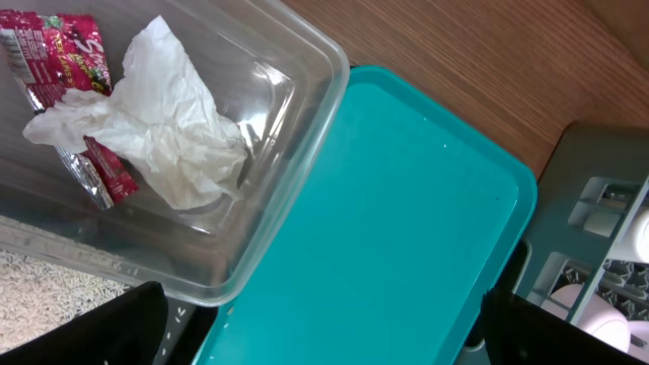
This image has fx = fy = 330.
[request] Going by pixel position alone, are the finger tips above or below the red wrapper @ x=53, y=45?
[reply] Below.
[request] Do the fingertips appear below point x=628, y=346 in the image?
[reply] No.
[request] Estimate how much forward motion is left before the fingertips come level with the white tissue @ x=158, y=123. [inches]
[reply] 6.4 in.
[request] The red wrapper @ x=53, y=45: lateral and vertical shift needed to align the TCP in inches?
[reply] Left by 7.2 in / up by 2.3 in.
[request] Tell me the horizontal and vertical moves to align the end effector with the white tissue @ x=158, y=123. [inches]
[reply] Left by 4.8 in / up by 0.3 in.
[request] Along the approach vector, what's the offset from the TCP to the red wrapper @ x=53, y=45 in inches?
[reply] 6.5 in.
